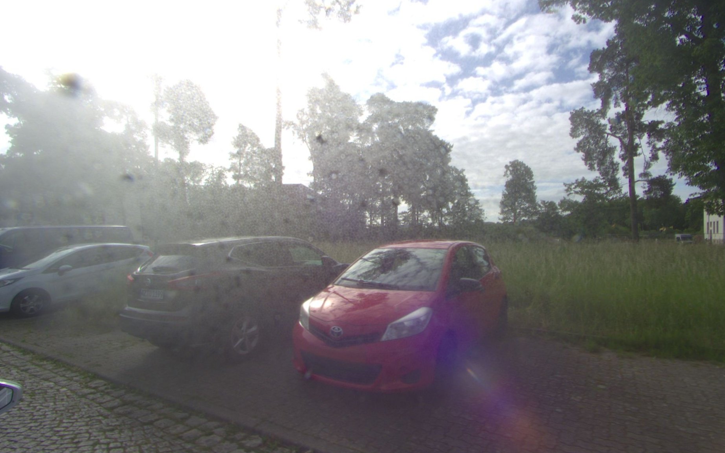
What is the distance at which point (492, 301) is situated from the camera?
516 centimetres

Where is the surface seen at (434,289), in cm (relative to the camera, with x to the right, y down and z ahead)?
(78, 66, 413)

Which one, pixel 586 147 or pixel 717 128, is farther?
pixel 586 147

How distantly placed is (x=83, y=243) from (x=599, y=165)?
44.9 metres

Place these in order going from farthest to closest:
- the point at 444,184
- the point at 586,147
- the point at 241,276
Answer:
the point at 444,184, the point at 586,147, the point at 241,276

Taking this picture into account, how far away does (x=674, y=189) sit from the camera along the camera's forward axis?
3463cm

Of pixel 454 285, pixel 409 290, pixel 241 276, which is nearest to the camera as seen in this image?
pixel 409 290

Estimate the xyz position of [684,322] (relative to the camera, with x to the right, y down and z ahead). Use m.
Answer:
(4.65, 1.33, 5.52)

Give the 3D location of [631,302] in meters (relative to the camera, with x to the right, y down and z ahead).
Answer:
(4.24, 1.16, 6.04)

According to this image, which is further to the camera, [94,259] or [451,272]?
[94,259]

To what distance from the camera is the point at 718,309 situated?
18.2 ft

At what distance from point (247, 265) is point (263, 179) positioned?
6430cm

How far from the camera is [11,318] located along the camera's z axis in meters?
7.94

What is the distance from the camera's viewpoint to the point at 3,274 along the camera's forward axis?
819 centimetres

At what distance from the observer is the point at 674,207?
113ft

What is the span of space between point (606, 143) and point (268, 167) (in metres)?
49.8

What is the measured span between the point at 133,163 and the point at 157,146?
227 feet

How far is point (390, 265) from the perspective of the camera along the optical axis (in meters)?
5.81

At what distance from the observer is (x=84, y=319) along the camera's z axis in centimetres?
755

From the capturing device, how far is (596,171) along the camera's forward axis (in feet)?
134

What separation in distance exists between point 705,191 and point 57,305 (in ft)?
101

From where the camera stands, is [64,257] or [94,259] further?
[94,259]

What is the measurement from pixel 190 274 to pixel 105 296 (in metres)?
4.69
